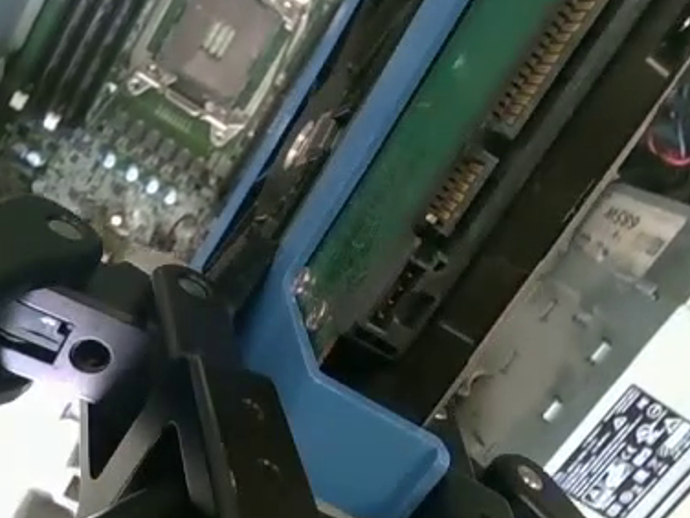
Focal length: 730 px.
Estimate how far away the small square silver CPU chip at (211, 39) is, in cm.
41.8
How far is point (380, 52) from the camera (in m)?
0.156
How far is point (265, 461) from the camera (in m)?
0.085
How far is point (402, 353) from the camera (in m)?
0.118
